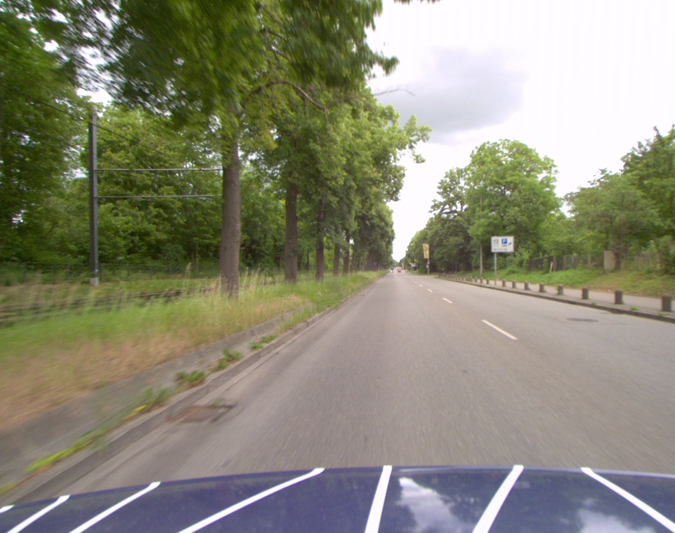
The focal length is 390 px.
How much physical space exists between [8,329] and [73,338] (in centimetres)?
90

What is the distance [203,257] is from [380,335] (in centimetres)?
3665

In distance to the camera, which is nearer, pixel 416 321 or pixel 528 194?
pixel 416 321

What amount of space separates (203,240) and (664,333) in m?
36.5

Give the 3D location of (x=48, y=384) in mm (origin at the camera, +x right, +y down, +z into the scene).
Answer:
(-2813, 1167, 4249)

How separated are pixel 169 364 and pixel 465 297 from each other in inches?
653

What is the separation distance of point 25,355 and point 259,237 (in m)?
46.6

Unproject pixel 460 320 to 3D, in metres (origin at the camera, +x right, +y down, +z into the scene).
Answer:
(3.79, 1.62, 11.27)

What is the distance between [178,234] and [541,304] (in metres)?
35.8

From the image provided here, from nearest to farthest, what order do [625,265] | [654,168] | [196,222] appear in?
[625,265] < [654,168] < [196,222]

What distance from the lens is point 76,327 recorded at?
701 centimetres

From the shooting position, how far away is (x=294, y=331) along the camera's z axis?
9931 millimetres

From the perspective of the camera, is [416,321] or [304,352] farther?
[416,321]

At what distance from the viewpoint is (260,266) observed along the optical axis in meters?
56.8

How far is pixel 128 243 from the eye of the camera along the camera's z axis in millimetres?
30026

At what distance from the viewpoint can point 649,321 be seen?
10.2 metres

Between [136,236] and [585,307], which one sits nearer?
[585,307]

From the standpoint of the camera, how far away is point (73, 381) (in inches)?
177

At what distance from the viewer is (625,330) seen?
890cm

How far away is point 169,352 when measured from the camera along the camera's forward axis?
5.83m

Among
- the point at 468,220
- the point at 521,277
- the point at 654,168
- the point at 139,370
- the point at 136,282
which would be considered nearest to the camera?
the point at 139,370

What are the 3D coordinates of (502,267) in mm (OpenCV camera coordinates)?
(20560, 152, 45506)

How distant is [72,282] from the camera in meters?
24.4
